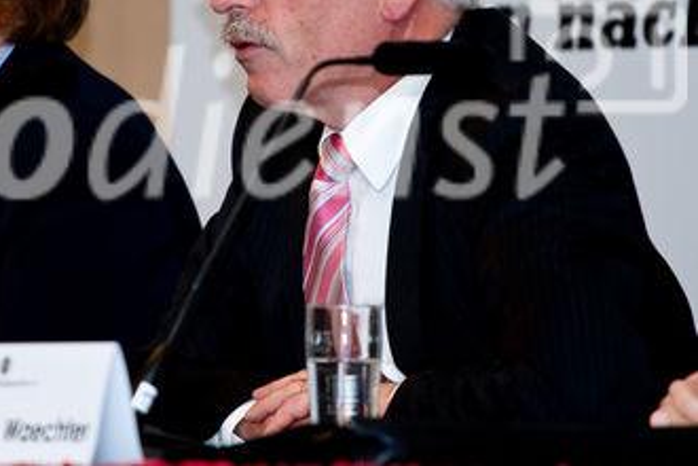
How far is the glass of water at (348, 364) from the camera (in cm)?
410.5
